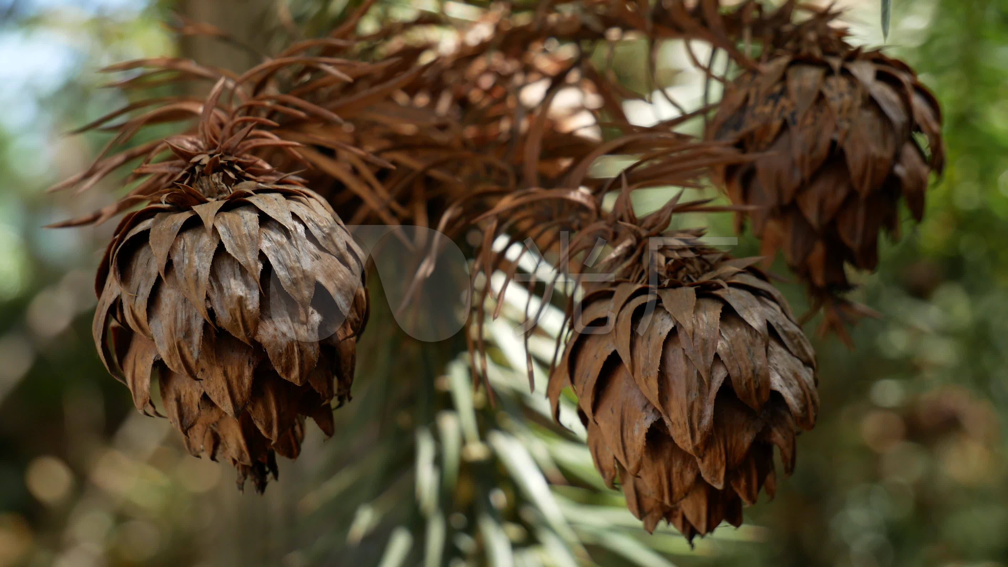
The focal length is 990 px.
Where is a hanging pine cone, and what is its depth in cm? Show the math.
Pixel: (232, 298)
Edges: (214, 92), (262, 488)
Span in the image = sqrt((262 - 214)^2 + (488 - 92)^2) = 399 px
True span ≈ 4.7 cm
Distance = focal length * true span / span in the image = 990 * 4.7 / 399 = 11.7 cm
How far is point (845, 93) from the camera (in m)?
0.147
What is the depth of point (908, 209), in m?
0.156
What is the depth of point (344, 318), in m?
0.117
